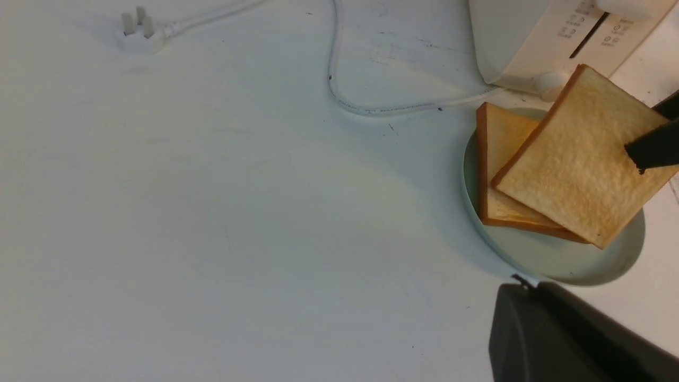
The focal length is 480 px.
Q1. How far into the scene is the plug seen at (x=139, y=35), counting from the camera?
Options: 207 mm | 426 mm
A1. 426 mm

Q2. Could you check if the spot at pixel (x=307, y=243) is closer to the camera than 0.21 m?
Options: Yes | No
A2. No

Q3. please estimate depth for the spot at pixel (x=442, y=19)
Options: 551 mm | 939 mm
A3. 551 mm

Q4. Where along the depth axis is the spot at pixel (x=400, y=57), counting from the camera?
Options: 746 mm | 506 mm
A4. 506 mm

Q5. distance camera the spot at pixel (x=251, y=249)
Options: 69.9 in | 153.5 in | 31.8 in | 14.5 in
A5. 14.5 in

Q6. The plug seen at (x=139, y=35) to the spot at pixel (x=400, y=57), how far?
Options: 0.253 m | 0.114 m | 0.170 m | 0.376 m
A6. 0.253 m

